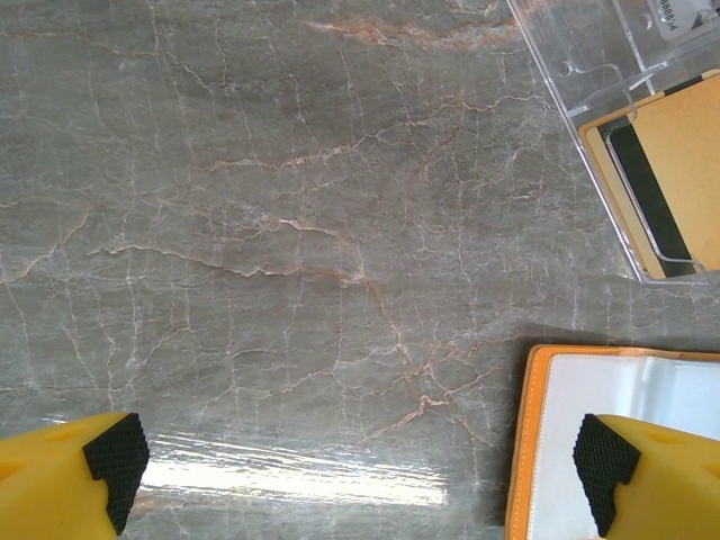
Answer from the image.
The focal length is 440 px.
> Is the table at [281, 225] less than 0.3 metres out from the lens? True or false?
True.
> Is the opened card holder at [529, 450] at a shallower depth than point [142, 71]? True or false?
False.
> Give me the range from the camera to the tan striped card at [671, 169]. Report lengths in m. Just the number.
0.19
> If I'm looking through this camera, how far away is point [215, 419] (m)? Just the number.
0.18
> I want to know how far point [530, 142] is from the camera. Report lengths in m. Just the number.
0.21
